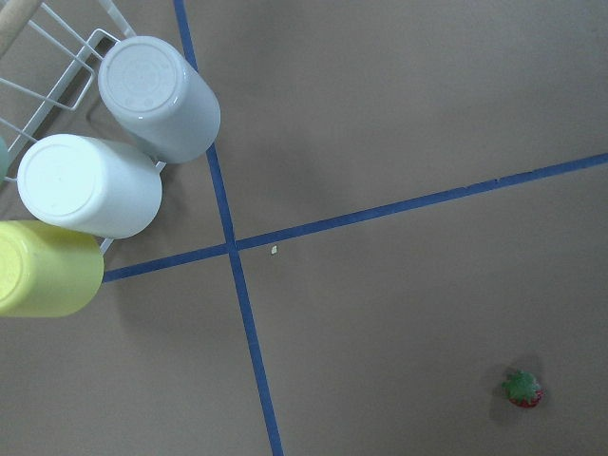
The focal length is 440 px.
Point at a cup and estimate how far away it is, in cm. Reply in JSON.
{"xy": [153, 92], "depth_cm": 27.7}
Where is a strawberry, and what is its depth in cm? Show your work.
Location: (524, 391)
Edge pixels: (508, 399), (536, 380)
Apparent size = √((536 − 508)² + (399 − 380)²) = 34 px
Actual size ≈ 2.9 cm
Distance from the camera = focal length × actual size ÷ apparent size = 440 × 2.9 ÷ 34 = 37.5 cm
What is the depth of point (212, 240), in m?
0.424
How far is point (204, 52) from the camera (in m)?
0.440
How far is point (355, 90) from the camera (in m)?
0.439
